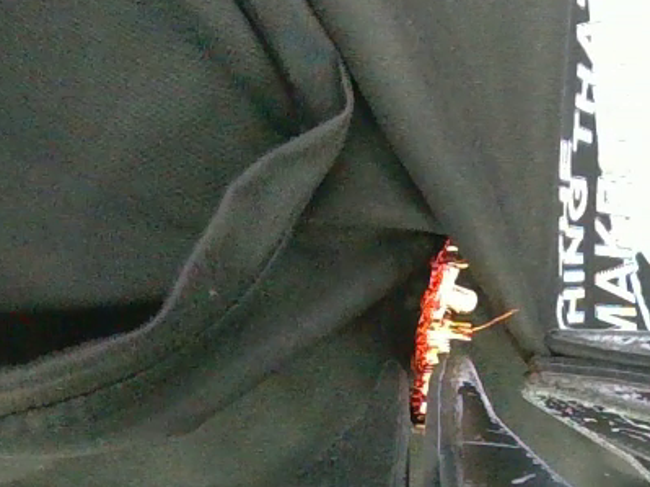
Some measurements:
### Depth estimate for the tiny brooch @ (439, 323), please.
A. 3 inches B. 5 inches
B

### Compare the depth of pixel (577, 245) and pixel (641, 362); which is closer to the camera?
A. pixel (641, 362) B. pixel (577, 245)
A

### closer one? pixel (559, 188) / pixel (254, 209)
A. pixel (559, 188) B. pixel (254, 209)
B

